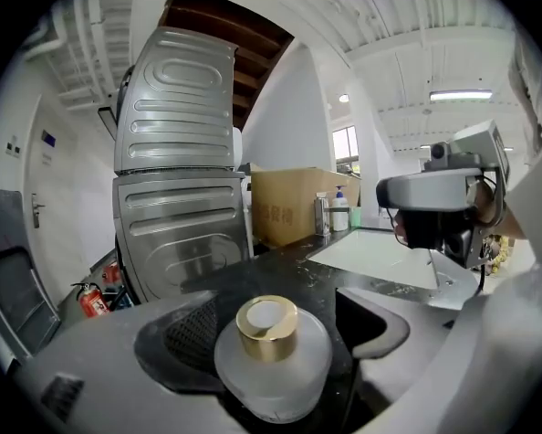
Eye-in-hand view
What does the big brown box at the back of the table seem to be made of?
It seems to be made of cardboard.
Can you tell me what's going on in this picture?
A wide-angle view from a gripper shows a frosted container with a gold cap between its fingers, with a dark table, a cardboard box, stacked silvery panels and some robotic equipment beyond.
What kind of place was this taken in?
It looks like an indoor workshop or lab with white walls and a white ceiling.
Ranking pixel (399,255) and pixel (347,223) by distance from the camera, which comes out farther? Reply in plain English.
The farther one is pixel (347,223).
